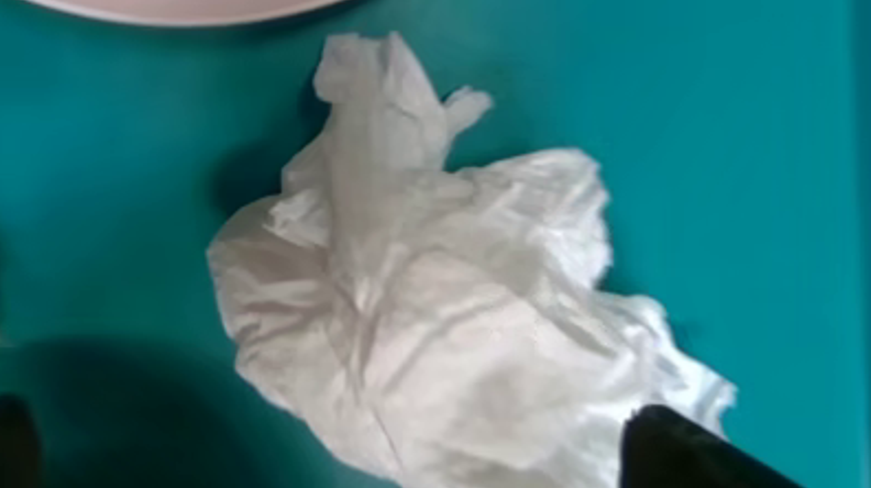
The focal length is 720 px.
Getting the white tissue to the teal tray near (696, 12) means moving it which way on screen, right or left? Right
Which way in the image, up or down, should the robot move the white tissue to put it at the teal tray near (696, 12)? Up
